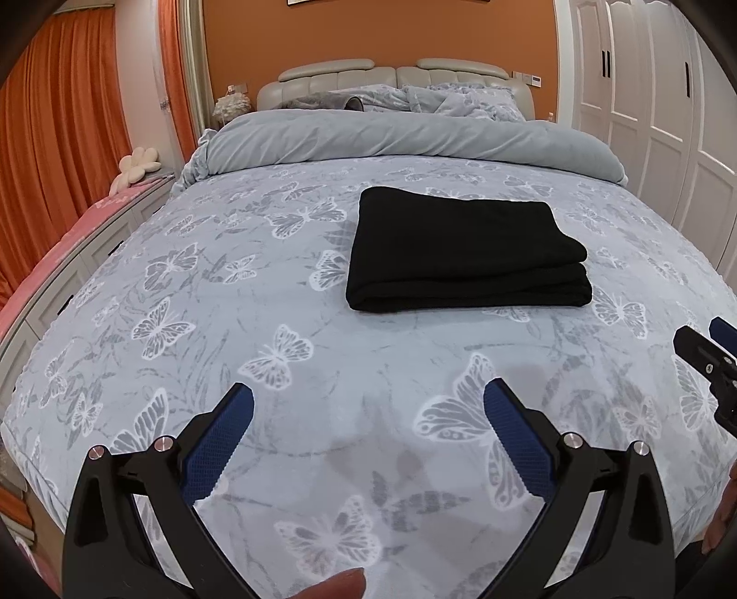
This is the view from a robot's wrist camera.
**Question:** How far off is point (330, 197) from whoever took this picture?
A. 337.5 centimetres
B. 103.2 centimetres
C. 186.6 centimetres
D. 57.0 centimetres
**Answer:** D

**Question:** How far off is point (178, 270) from whoever took this picture?
A. 40.6 centimetres
B. 83.1 centimetres
C. 170.0 centimetres
**Answer:** A

**Question:** How far off is point (293, 188) from whoever took this picture?
A. 65.4 centimetres
B. 141.9 centimetres
**Answer:** A

**Question:** How far off is point (255, 102) from whoever took this picture?
A. 20.2 centimetres
B. 40.6 centimetres
C. 163.6 centimetres
D. 81.5 centimetres
**Answer:** C

**Question:** How far off is point (336, 212) from whoever took this picture?
A. 50.7 centimetres
B. 31.2 centimetres
**Answer:** A

**Question:** How far off is point (259, 328) from whoever took this picture?
A. 96.4 centimetres
B. 29.5 centimetres
C. 174.2 centimetres
D. 53.4 centimetres
**Answer:** B

